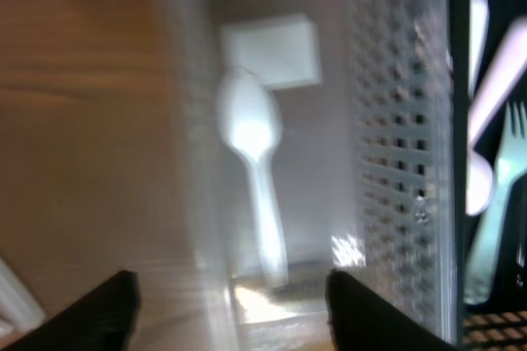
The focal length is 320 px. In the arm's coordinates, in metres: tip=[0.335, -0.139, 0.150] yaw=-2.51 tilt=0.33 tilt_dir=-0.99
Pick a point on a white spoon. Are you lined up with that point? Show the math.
White spoon: pixel (517, 47)
Where the gripper would land: (224, 193)
Error right in the image ≈ 0.214 m
Error up in the image ≈ 0.113 m
Image right, in the arm's axes = (cos(yaw), sin(yaw)) = (cos(-2.51), sin(-2.51)) = (-0.807, -0.590)
Image up, in the arm's axes = (-sin(yaw), cos(yaw)) = (0.590, -0.807)
Move = error right × image right + error up × image up = 0.214 × (-0.807, -0.590) + 0.113 × (0.590, -0.807) = (-0.106, -0.217) m
Goal = tip + move = (0.335, -0.139) + (-0.106, -0.217) = (0.229, -0.356) m
Distance to move = √((-0.106)² + (-0.217)²) = 0.242 m
Lined up (within 0.02 m)? 0.242 ≥ 0.02, so no
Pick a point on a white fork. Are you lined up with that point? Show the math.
White fork: pixel (517, 144)
Where the gripper would land: (224, 193)
Error right in the image ≈ 0.225 m
Error up in the image ≈ 0.042 m
Image right, in the arm's axes = (cos(yaw), sin(yaw)) = (cos(-2.51), sin(-2.51)) = (-0.807, -0.590)
Image up, in the arm's axes = (-sin(yaw), cos(yaw)) = (0.590, -0.807)
Move = error right × image right + error up × image up = 0.225 × (-0.807, -0.590) + 0.042 × (0.590, -0.807) = (-0.157, -0.167) m
Goal = tip + move = (0.335, -0.139) + (-0.157, -0.167) = (0.178, -0.306) m
Distance to move = √((-0.157)² + (-0.167)²) = 0.229 m
Lined up (within 0.02 m)? 0.229 ≥ 0.02, so no
